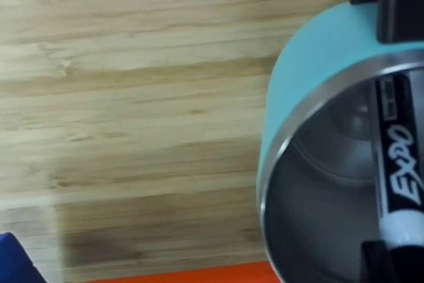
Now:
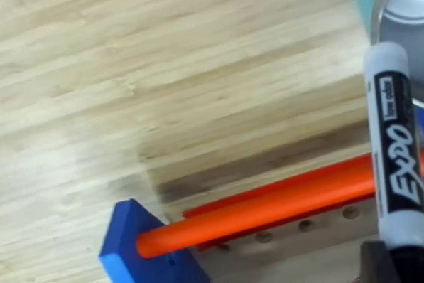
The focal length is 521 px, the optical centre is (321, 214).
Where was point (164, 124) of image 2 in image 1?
[100, 134]
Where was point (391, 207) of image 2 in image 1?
moved
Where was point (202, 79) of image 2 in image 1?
[175, 76]
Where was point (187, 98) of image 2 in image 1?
[145, 101]
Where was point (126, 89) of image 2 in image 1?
[57, 66]
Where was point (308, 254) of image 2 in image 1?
out of view
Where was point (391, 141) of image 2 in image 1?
moved
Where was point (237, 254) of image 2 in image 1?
out of view
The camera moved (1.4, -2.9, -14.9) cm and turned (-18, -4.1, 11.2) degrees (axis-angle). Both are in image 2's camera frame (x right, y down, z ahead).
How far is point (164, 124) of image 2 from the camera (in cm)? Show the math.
Same point in image 1: (100, 134)
Lens distortion: small
Corrected for the turn = (100, 134) rotated by (18, 4.1, -11.2) degrees = (97, 4)
Shift in y = 4 - 124 = -120 px
Pixels from centre = 4 - 214 = -210 px
Depth = (focal length * move down - pixels from centre * move ahead) / shift = (521 * (-2.9) - (-210) * (-14.9)) / (-120) = (-1510.9 - 3129) / (-120) = -4639.9 / (-120) = 38.7 cm
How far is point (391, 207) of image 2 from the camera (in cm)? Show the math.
Same point in image 1: it moved, so can't triangulate
Depth ~ 16.7 cm
